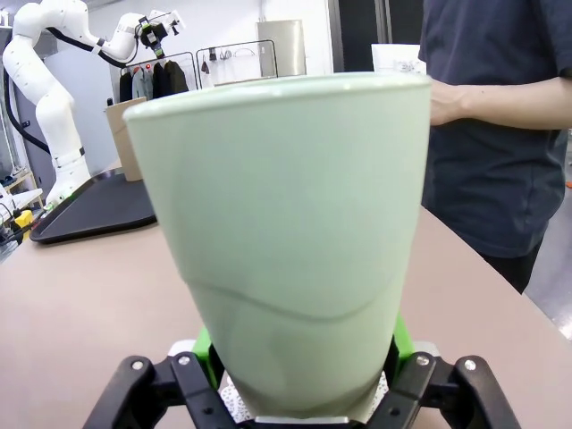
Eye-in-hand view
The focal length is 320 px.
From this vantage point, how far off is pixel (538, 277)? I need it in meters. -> around 1.43 m
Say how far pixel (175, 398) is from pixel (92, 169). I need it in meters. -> around 4.67 m
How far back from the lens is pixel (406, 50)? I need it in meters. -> around 2.71 m
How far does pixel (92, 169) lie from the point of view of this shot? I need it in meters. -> around 3.84 m
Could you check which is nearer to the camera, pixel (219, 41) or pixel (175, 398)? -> pixel (175, 398)
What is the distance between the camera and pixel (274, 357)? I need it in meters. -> around 0.09 m
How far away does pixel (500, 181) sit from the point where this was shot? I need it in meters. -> around 0.44 m
